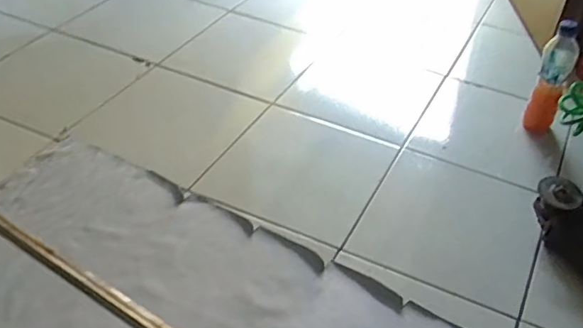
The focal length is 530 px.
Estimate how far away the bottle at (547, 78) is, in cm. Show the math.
Edges: (572, 20), (534, 135)
Physical size ≈ 25.0 cm
Size in the image = sqrt((572 - 534)^2 + (135 - 20)^2) = 121 px
Distance from the camera = focal length * physical size / size in the image = 530 * 25.0 / 121 = 109.5 cm
